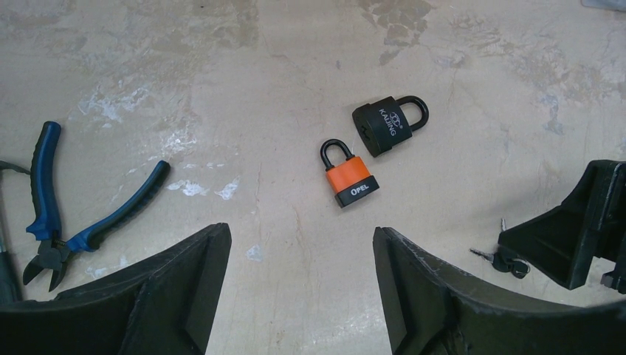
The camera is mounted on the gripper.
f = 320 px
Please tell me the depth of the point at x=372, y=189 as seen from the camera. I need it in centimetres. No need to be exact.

33

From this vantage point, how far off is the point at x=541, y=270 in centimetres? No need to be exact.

27

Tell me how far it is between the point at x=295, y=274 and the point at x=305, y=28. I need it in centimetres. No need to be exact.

28

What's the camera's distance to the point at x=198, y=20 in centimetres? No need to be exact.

35

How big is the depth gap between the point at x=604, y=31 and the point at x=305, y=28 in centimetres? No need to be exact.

9

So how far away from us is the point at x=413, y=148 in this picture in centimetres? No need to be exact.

38

